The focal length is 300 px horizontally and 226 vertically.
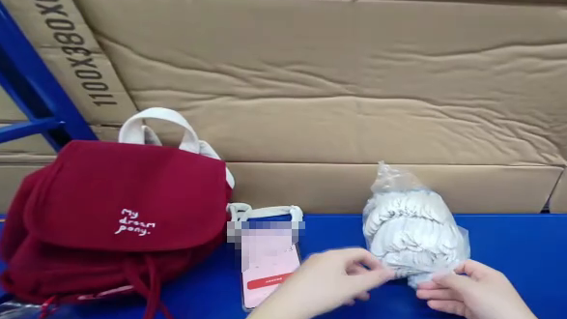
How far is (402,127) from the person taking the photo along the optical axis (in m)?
0.438

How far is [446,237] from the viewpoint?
1.016 ft

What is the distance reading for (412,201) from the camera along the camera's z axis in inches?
14.40

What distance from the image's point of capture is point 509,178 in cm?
43.1

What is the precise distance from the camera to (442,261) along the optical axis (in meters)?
0.300

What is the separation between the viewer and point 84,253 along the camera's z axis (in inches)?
15.35

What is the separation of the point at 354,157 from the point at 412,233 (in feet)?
0.649

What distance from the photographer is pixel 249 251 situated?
17.79 inches

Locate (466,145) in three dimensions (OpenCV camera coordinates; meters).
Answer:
(0.279, -0.035, 0.426)

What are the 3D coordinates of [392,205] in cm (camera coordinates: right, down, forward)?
(13.8, 7.8, 37.2)

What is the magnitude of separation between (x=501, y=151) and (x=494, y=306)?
1.051 ft

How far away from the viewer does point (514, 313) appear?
20.4 cm

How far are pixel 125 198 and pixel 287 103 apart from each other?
0.254 meters

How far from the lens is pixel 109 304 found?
0.550m

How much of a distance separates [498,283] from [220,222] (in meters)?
0.344

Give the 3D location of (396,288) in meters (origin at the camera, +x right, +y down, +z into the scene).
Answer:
(0.130, 0.206, 0.327)
